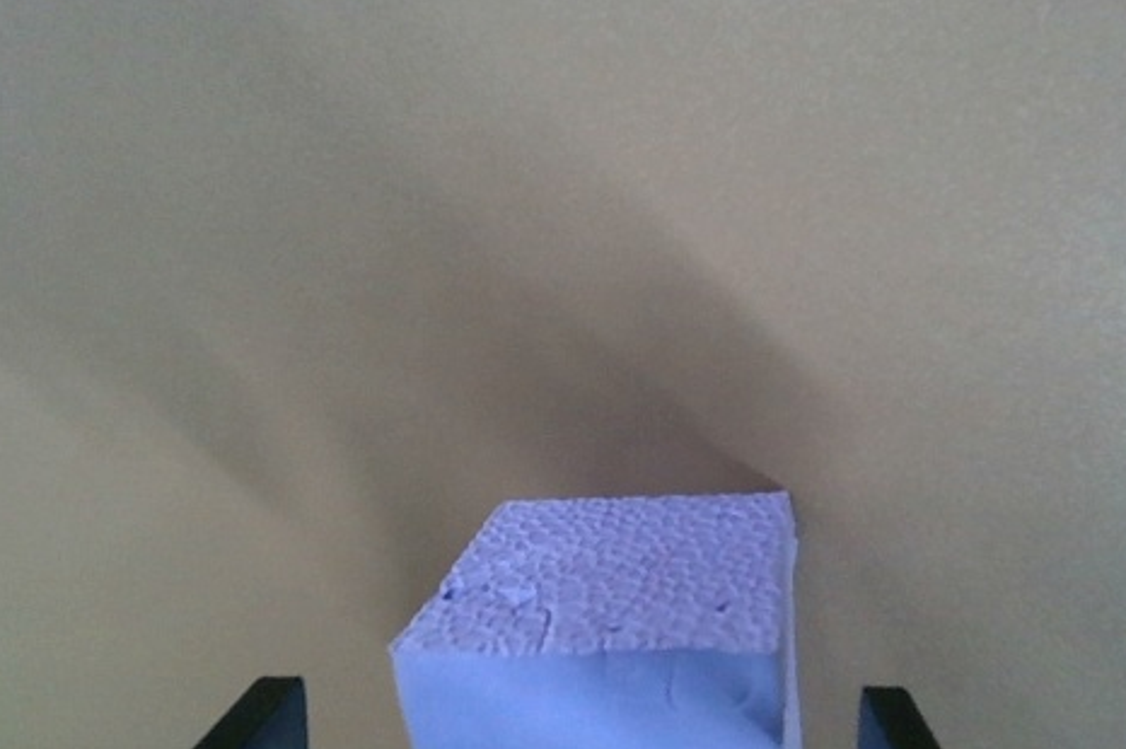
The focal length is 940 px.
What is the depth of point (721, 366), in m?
0.182
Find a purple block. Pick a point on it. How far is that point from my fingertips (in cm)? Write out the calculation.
Where the fingertips would meet: at (584, 731), depth ≈ 16.4 cm
Purple block: at (595, 670), depth ≈ 12.8 cm
Forward = object depth - fingertip depth = 12.8 - 16.4 = -3.6 cm
Right of the fingertips ≈ 0.4 cm
Down from the fingertips ≈ -2.2 cm
Total distance = √(forward² + right² + down²) = √((-3.6)² + 0.4² + (-2.2)²) = 4.2 cm
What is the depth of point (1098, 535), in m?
0.179
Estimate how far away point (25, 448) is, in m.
0.214
